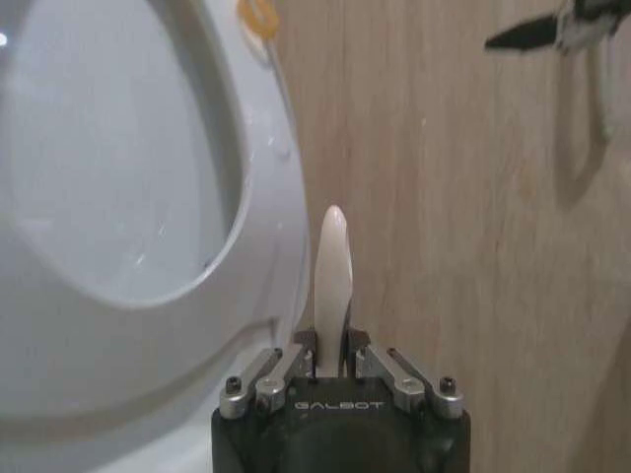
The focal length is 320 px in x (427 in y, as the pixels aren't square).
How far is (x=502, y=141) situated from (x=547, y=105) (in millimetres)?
69

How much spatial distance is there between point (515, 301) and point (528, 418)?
13.8 centimetres

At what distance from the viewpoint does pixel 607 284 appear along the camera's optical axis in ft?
1.452

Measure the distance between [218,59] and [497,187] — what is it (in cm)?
44.9

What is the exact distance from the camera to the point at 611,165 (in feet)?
1.449

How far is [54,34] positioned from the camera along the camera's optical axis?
275 millimetres

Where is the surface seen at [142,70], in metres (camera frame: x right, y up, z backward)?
(-0.181, 0.133, -0.333)

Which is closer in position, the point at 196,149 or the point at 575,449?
the point at 196,149

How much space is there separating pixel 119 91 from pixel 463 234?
520mm

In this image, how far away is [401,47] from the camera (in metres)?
0.623

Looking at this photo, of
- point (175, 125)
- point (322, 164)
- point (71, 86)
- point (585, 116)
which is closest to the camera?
point (71, 86)

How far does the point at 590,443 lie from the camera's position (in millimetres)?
453

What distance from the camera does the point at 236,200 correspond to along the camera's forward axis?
1.188 feet

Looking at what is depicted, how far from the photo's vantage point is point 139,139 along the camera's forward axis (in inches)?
12.53

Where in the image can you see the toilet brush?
(333, 281)

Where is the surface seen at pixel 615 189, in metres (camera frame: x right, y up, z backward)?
(0.416, 0.053, -0.439)

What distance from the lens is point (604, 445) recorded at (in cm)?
44.4

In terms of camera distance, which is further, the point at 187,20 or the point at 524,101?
the point at 524,101
